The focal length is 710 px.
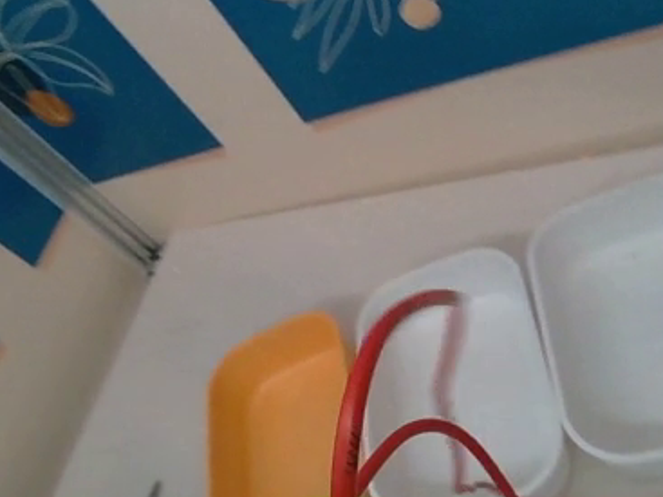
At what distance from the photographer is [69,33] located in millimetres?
793

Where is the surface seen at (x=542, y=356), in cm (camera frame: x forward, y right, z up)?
(56.0, 16.8, -8.7)

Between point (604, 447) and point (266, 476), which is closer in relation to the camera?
point (604, 447)

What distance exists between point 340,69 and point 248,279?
0.308 m

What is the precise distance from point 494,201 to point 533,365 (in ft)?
0.707

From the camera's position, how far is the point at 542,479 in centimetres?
49.8

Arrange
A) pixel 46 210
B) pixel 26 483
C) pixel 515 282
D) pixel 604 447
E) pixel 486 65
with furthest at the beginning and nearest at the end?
pixel 46 210 → pixel 26 483 → pixel 486 65 → pixel 515 282 → pixel 604 447

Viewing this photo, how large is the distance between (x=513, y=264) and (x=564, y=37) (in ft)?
0.694

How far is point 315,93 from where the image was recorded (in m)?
0.779

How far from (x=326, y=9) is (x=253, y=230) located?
0.368 metres

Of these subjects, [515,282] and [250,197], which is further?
[250,197]

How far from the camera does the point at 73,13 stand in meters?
0.768

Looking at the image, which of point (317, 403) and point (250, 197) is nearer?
point (317, 403)

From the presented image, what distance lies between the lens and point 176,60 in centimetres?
78.8

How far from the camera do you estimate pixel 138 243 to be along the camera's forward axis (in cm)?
109.3

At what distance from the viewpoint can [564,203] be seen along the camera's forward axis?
722 mm

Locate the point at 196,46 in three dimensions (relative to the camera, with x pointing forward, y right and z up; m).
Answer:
(0.764, -0.143, 0.214)

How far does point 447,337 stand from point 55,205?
24.05 inches

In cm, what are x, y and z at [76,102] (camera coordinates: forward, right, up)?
(88.7, -31.4, 18.0)

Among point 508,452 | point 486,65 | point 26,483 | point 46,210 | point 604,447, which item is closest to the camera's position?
point 604,447

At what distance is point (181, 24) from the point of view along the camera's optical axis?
743 mm

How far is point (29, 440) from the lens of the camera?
0.919 meters

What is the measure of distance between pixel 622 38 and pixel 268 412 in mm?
502
